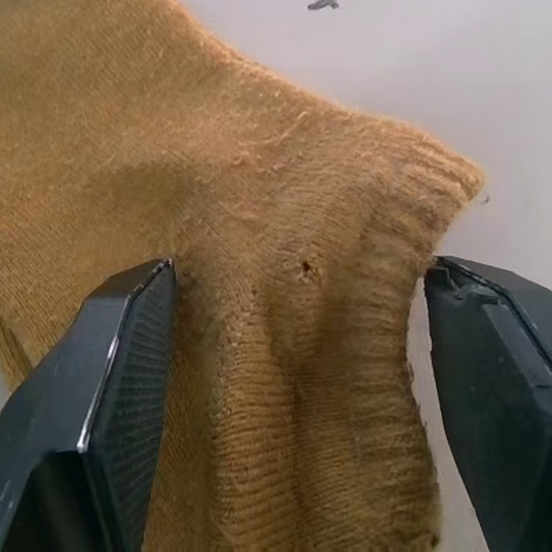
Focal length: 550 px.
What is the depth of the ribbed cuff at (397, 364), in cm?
8.6
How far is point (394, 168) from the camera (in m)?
0.092
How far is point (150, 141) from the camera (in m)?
0.116
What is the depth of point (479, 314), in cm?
7.4
